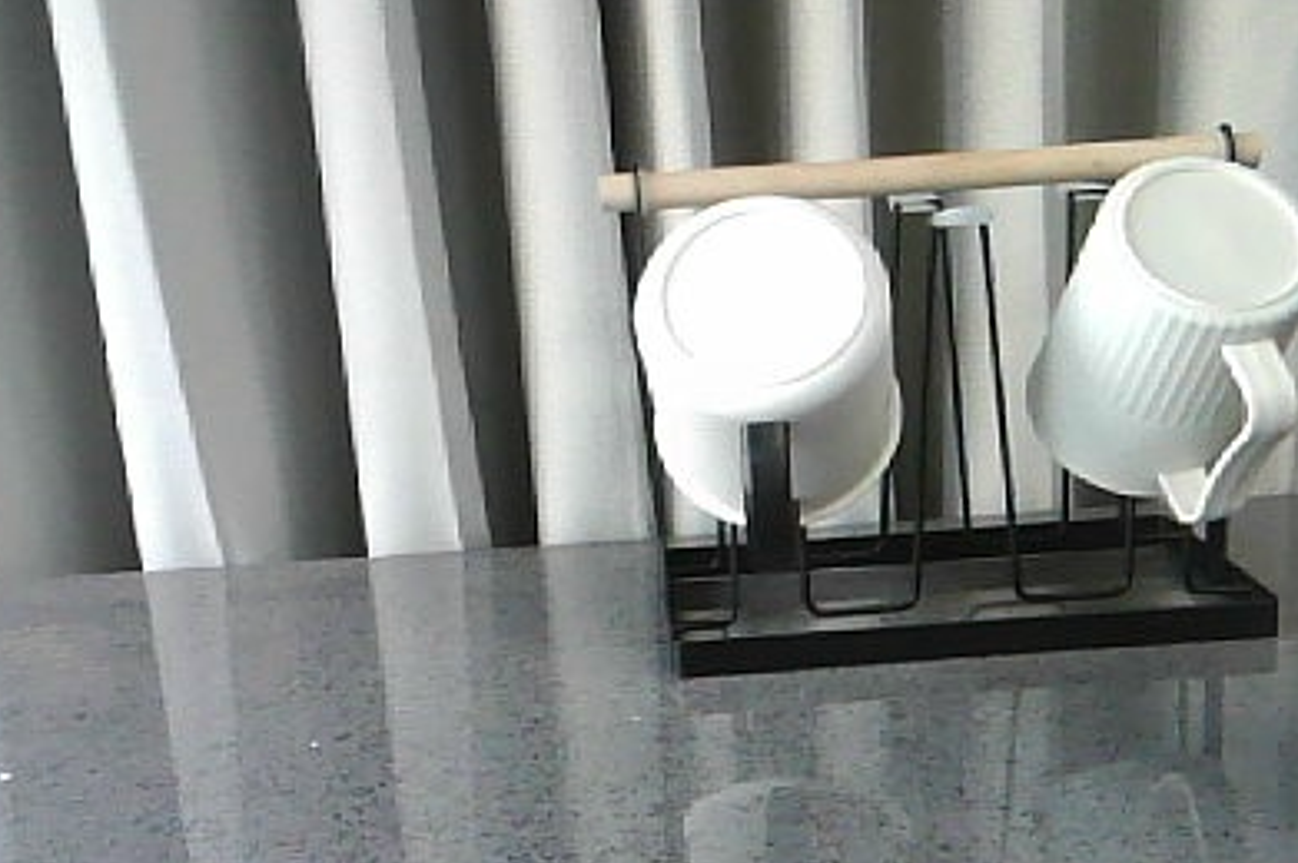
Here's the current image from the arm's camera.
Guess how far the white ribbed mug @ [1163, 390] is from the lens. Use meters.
approximately 0.550 metres
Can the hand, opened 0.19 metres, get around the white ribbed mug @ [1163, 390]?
yes
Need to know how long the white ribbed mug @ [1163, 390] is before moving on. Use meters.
approximately 0.118 metres
